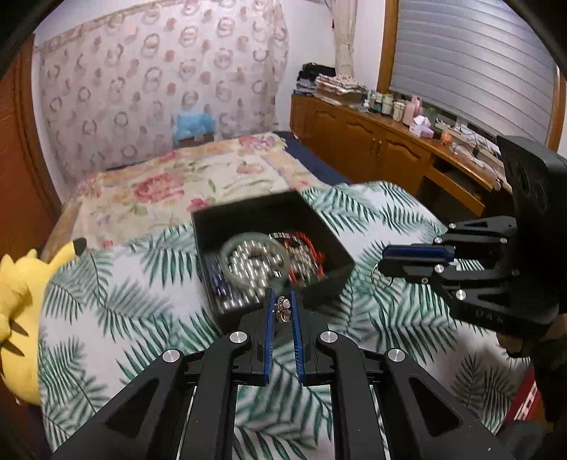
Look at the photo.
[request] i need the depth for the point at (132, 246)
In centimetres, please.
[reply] approximately 25.0 centimetres
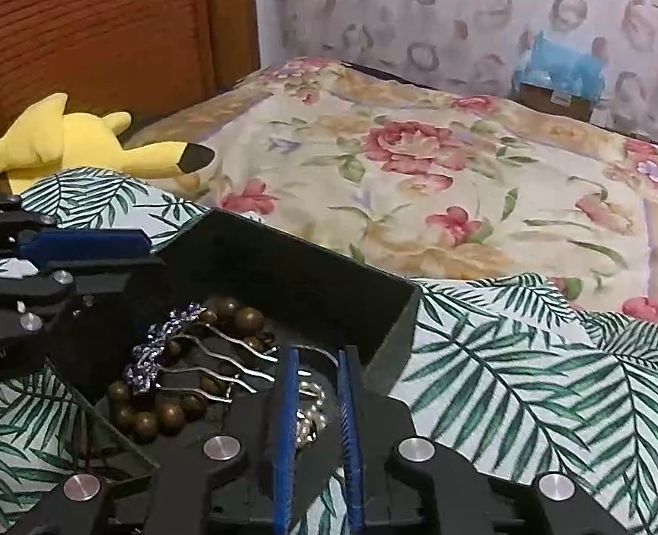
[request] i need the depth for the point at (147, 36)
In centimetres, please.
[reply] approximately 102.2 centimetres
